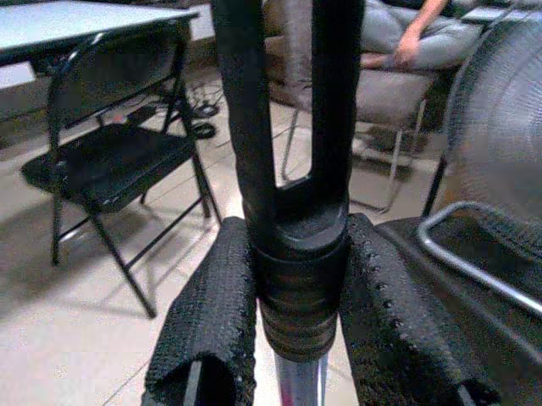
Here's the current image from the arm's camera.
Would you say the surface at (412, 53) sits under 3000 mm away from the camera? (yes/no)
Yes
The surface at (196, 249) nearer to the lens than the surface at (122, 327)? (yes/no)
No
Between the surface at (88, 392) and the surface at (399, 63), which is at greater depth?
The surface at (399, 63)
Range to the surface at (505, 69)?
525 mm
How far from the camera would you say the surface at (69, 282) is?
1022 mm
